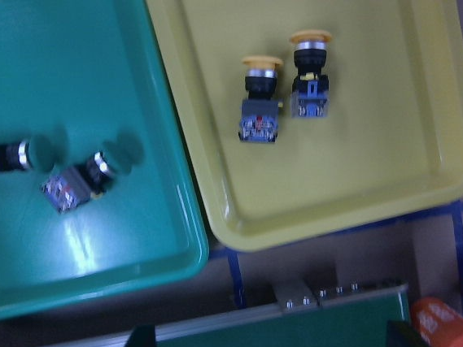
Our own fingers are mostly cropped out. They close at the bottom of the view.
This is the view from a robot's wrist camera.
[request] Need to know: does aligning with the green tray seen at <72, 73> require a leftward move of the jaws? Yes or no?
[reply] Yes
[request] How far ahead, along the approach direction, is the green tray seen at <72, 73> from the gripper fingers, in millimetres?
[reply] 216
